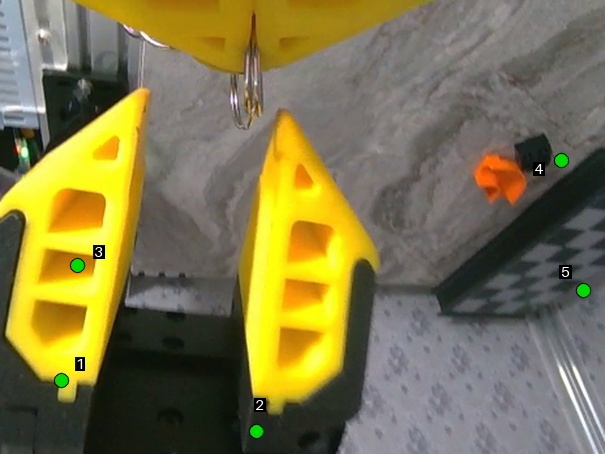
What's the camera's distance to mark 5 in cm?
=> Around 90.1 centimetres
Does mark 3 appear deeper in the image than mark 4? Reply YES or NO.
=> NO
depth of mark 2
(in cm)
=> Around 12.0 centimetres
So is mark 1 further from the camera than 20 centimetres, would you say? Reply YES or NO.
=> NO
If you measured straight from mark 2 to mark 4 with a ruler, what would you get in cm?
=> Around 59.4 centimetres
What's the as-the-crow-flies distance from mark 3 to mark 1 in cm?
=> Around 2.4 centimetres
